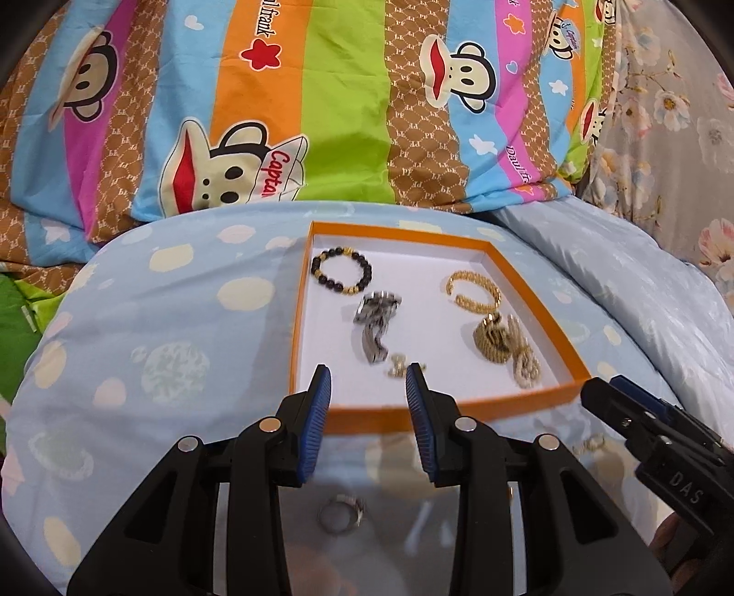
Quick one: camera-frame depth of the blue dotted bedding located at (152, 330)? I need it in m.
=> 0.167m
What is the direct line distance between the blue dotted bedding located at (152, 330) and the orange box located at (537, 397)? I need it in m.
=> 0.273m
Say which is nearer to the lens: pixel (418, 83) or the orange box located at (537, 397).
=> the orange box located at (537, 397)
